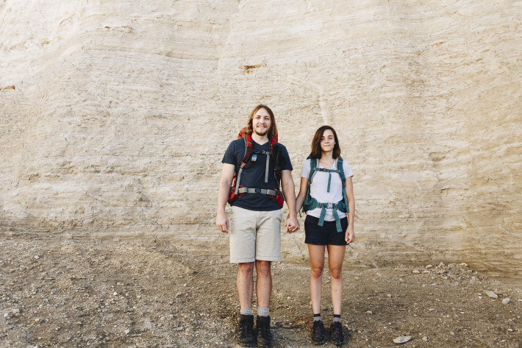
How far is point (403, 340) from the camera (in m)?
4.375
